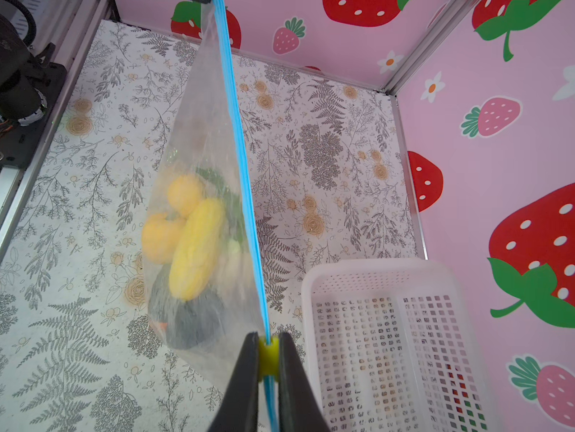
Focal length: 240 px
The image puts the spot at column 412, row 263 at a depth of 39.2 centimetres.
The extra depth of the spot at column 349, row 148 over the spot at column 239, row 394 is 50.8 centimetres.
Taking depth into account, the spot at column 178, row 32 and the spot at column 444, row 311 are 78.1 centimetres apart.
